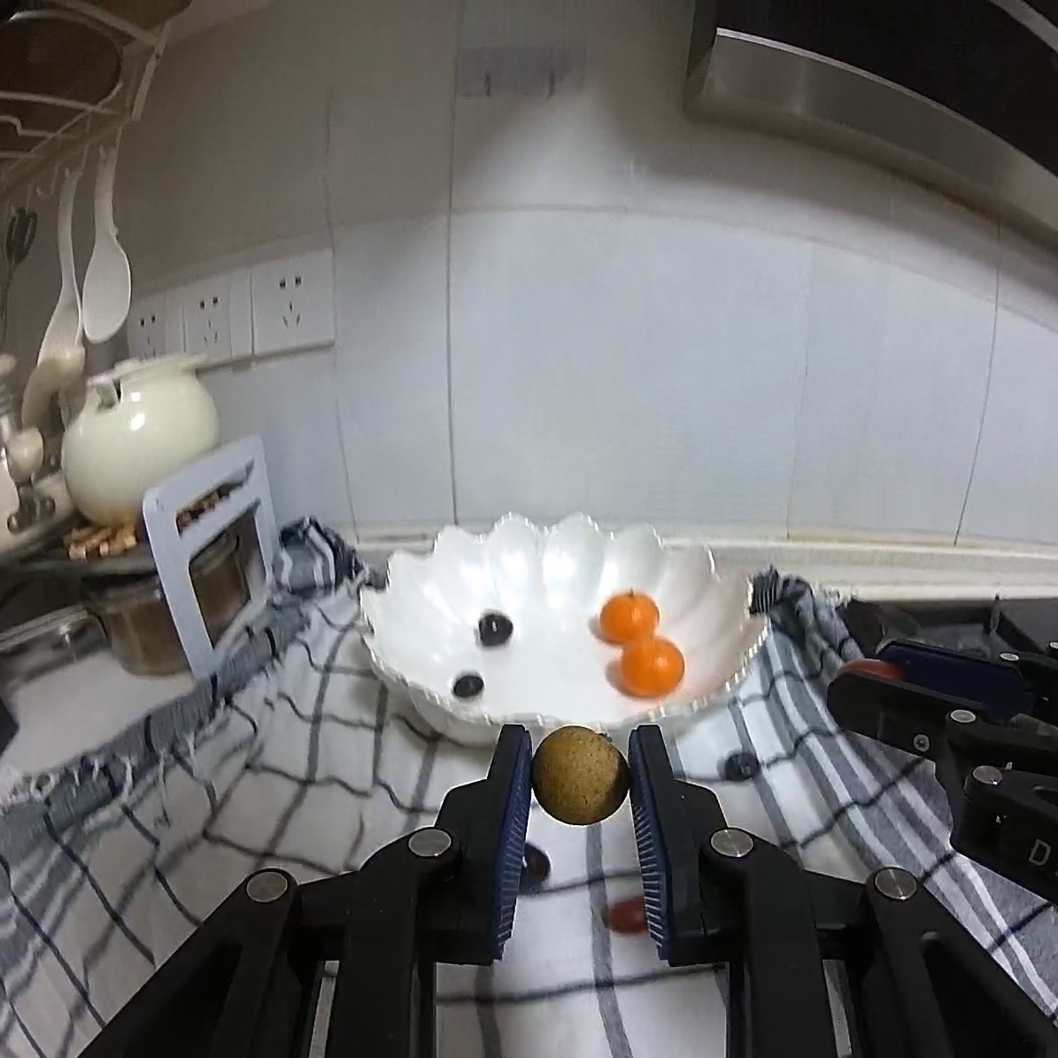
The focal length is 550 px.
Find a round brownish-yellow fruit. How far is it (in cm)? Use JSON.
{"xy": [582, 776], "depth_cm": 11.0}
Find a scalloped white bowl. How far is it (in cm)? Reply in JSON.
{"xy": [559, 566], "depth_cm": 49.3}
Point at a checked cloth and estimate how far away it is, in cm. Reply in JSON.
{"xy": [250, 762], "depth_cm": 29.8}
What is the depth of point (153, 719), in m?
0.299
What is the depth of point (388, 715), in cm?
35.1
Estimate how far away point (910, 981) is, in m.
0.042
